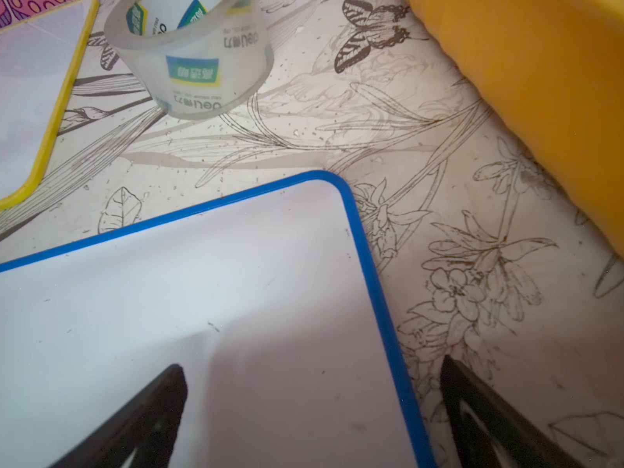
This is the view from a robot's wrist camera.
> Is the gripper's horizontal pixel coordinate smaller or larger than the tape roll's, when x is measured from the right edge of the camera image?
A. larger
B. smaller
B.
> Pushed sideways the long way to the frame's border, which border does the tape roll hit, right or left?
A. left
B. right
B.
> Which side edge of the frame is the shallow yellow-orange plastic storage box at x=581, y=70 closest to: left or right?
A. left
B. right
B.
